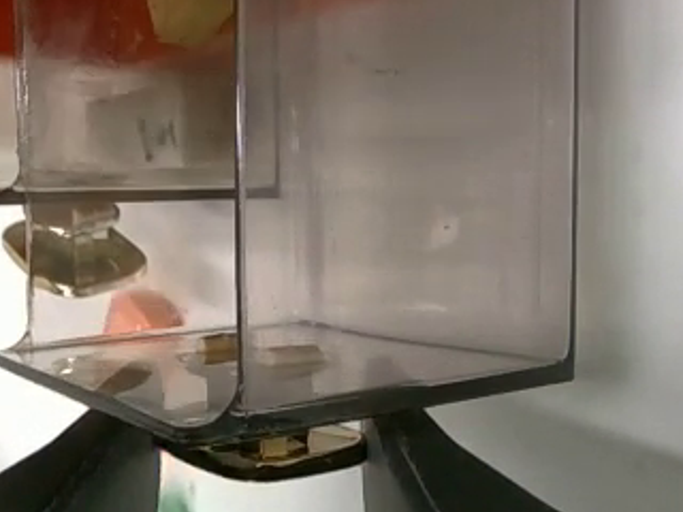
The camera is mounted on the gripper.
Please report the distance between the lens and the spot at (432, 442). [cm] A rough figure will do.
around 11 centimetres
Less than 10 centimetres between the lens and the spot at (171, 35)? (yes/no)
no
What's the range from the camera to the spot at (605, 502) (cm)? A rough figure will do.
around 14 centimetres
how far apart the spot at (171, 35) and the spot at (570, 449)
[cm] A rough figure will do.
around 10 centimetres
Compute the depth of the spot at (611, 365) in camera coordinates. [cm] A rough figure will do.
around 14 centimetres
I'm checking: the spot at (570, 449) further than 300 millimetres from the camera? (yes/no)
no
